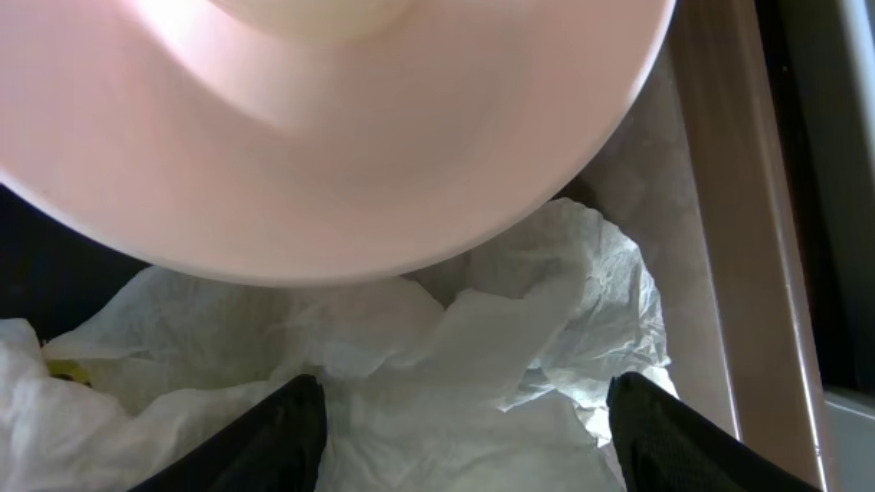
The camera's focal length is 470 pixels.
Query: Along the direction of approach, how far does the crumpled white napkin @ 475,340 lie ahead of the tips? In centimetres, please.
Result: 0.9
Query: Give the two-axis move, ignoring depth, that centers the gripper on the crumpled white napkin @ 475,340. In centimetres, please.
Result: right 0.3; up 0.8
